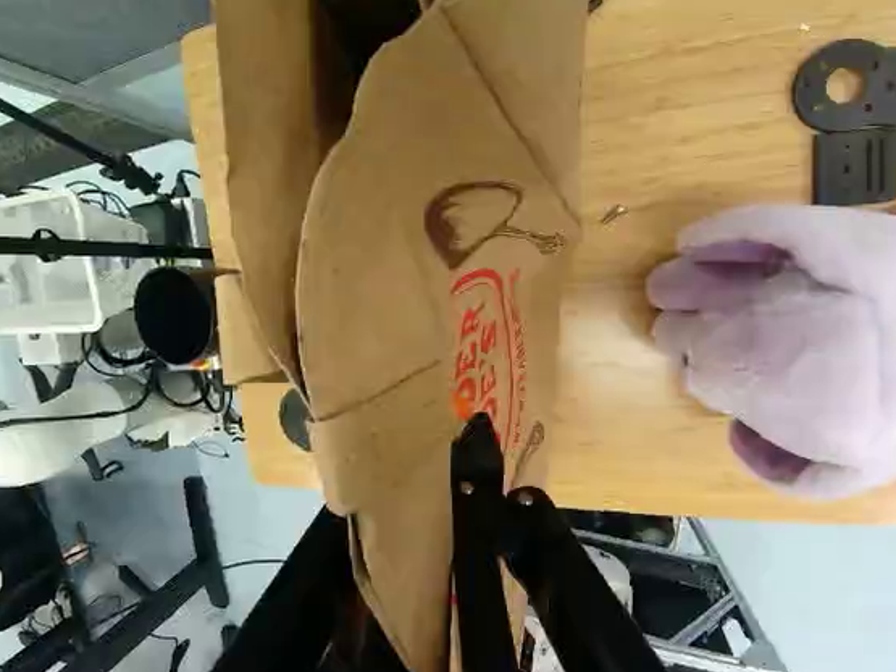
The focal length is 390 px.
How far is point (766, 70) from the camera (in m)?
0.329
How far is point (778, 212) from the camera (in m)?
0.228
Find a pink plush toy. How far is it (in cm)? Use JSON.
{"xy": [790, 323], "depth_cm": 21.5}
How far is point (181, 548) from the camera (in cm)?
168.9
